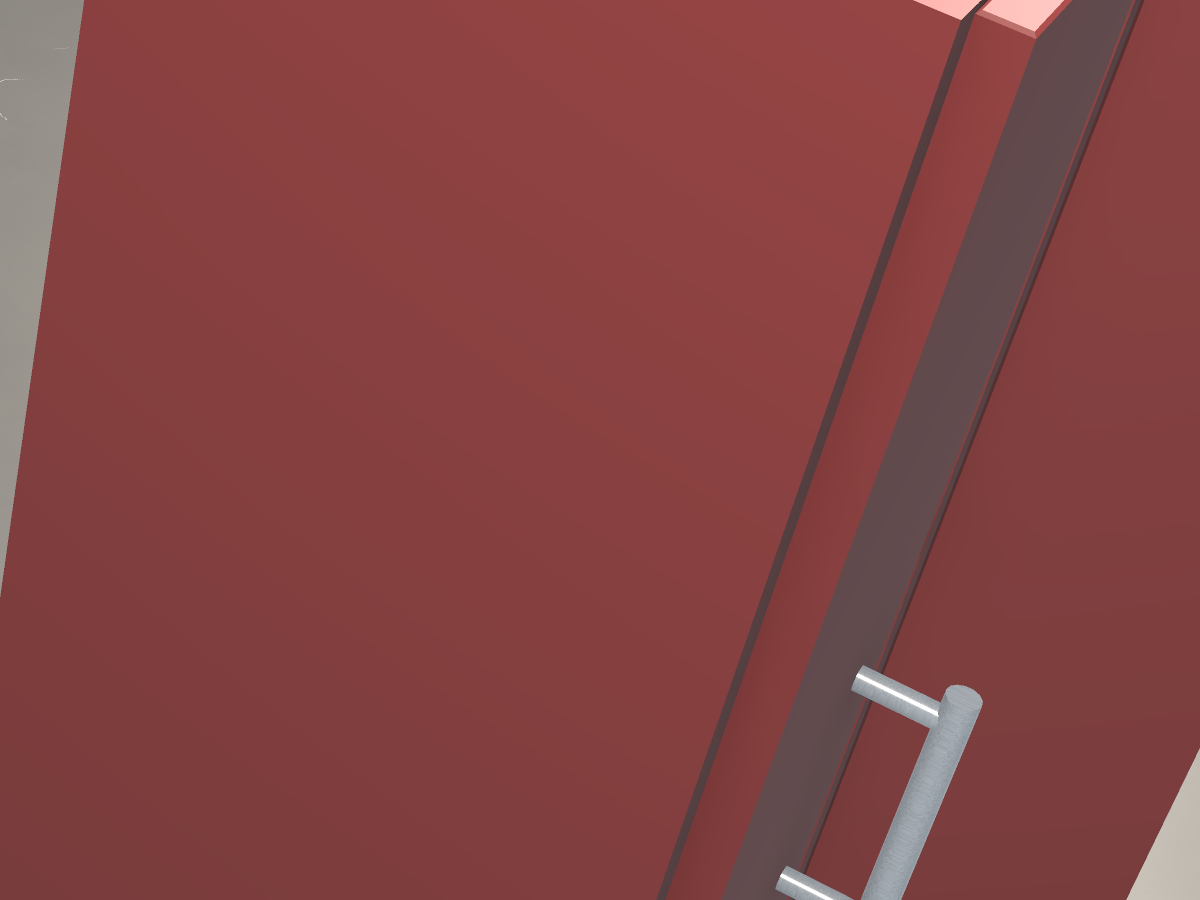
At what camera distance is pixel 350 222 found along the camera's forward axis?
2.096 feet

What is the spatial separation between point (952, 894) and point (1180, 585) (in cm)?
16.2

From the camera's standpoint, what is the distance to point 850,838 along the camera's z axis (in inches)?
38.81

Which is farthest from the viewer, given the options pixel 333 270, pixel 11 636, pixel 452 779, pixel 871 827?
pixel 871 827

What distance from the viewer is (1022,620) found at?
3.038ft

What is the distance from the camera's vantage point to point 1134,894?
1207mm

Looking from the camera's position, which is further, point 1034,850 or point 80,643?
point 1034,850

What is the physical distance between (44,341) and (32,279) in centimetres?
72.1

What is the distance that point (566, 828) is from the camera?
2.281 ft

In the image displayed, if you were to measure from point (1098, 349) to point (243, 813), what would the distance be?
12.47 inches

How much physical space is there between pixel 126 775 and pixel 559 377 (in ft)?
0.683

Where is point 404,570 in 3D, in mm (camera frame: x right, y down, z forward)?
(-50, 31, 680)

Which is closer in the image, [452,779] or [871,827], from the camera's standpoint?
[452,779]

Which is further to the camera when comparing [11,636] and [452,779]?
[11,636]

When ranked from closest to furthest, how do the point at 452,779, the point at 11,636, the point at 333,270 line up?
the point at 333,270 < the point at 452,779 < the point at 11,636

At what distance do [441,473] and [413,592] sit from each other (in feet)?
0.125

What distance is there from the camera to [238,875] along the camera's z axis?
0.756 meters

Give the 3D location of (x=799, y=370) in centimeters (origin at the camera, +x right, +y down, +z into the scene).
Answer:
(4.5, -1.8, 60.4)

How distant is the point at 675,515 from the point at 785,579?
1.24 inches

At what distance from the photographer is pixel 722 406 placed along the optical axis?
0.617 m

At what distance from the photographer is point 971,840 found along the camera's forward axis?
98.4 centimetres

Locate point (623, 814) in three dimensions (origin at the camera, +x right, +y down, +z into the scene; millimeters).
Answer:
(6, 94, 685)

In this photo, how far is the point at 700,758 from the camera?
0.666 meters
